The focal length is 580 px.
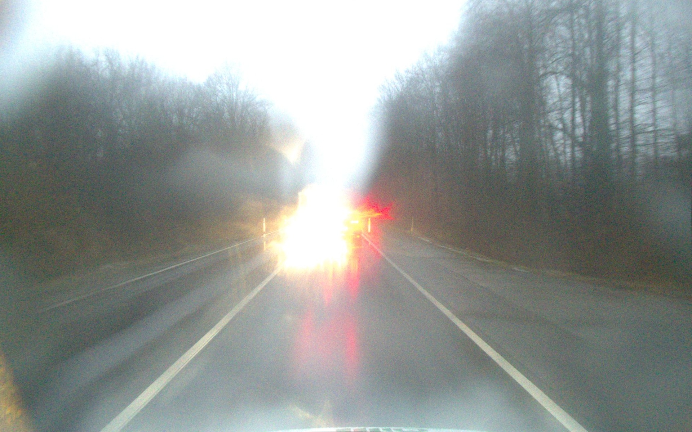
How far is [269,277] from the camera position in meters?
13.7

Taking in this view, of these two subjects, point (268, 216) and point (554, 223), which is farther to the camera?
point (268, 216)

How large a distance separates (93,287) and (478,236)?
28287 mm

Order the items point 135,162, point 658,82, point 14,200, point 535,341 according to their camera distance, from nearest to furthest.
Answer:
point 535,341
point 658,82
point 14,200
point 135,162

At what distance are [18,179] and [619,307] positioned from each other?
1741 cm

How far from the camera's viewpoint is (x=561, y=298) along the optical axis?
38.3 feet

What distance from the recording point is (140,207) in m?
33.5

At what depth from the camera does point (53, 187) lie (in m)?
25.7

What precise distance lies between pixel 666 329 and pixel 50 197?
2139 cm

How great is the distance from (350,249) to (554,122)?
9707 mm

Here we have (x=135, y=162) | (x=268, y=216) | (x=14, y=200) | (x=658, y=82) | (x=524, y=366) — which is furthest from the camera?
(x=268, y=216)

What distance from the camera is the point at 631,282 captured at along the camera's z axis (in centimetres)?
1532

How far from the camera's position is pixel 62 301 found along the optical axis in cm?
1097

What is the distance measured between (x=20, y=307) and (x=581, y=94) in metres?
22.1

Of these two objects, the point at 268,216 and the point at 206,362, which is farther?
the point at 268,216

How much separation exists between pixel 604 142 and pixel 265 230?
27967mm

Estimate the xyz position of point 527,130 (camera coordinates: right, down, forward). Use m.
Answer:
(9.72, -4.34, 32.20)

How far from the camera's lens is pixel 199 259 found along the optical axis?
20627 millimetres

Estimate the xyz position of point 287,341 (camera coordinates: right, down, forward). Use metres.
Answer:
(-0.78, 1.49, 7.00)

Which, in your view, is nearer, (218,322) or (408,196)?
(218,322)

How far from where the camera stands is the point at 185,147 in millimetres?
44574

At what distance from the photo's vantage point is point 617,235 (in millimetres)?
18890

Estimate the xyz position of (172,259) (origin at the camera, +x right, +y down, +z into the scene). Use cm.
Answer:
(-628, 156, 2043)
